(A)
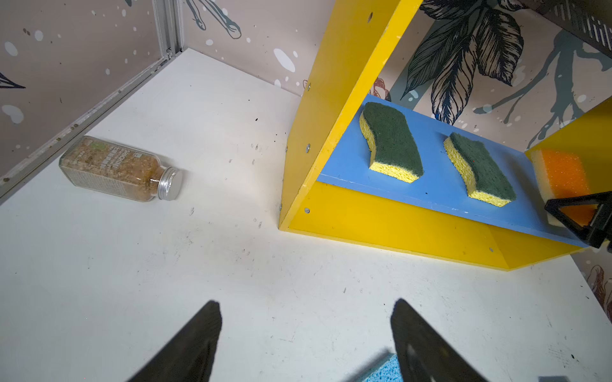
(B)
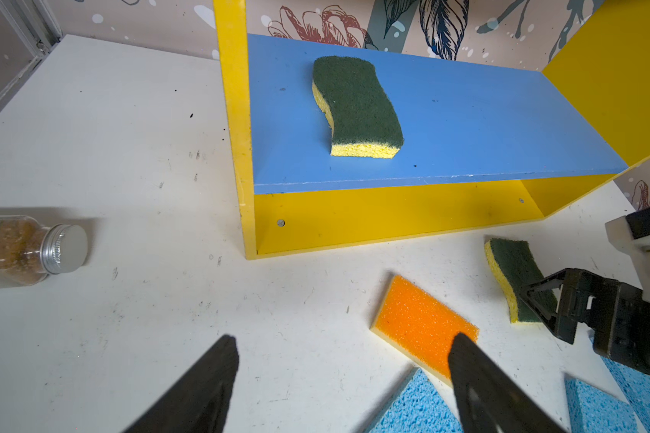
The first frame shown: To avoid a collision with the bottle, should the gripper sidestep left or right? Right.
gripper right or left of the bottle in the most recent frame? Right.
